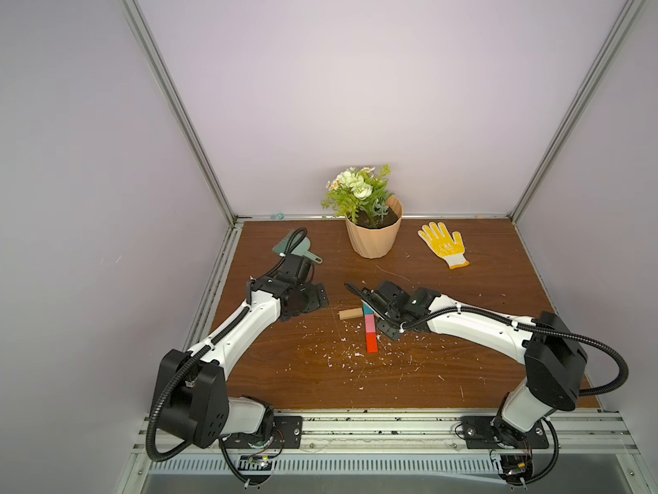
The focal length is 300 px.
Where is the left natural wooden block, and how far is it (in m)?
(343, 314), 0.945 m
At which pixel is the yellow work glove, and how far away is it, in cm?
(452, 249), 112.2 cm
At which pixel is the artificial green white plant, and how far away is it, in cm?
(365, 199), 87.5 cm
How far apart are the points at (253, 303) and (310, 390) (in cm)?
39.9
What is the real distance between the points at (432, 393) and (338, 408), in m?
0.256
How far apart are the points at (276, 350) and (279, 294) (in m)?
0.389
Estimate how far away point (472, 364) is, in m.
0.858
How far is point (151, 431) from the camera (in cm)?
37.0
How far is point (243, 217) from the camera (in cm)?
128.1
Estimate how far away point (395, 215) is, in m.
1.070
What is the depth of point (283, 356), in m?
0.888
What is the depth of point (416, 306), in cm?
59.8
